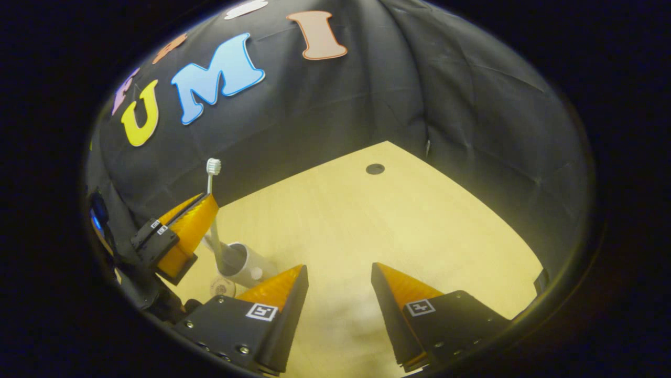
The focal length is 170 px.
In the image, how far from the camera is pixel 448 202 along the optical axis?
1.073 feet

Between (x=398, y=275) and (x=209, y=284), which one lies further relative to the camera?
(x=209, y=284)

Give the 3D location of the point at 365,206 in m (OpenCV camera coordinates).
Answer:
(0.068, 0.034, 0.391)

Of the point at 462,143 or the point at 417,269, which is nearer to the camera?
the point at 417,269

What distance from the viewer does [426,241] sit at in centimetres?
27.6

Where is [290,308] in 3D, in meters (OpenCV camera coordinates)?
(-0.027, 0.078, 0.076)

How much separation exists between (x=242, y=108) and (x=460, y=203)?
68.2 centimetres

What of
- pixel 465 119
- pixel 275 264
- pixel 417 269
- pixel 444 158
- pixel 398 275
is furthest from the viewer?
pixel 444 158

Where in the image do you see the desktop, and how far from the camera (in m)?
(377, 220), 0.349 m

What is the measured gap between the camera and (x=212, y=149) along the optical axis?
452 millimetres

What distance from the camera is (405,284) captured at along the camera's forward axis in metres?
0.098

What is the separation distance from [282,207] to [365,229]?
249mm

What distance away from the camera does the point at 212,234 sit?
18.8 centimetres

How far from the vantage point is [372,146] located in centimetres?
61.8

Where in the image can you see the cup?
(242, 261)

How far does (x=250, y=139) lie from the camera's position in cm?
48.6

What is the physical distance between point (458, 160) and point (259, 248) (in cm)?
74.3

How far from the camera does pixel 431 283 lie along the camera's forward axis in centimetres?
21.0

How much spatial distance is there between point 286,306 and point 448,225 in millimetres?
334
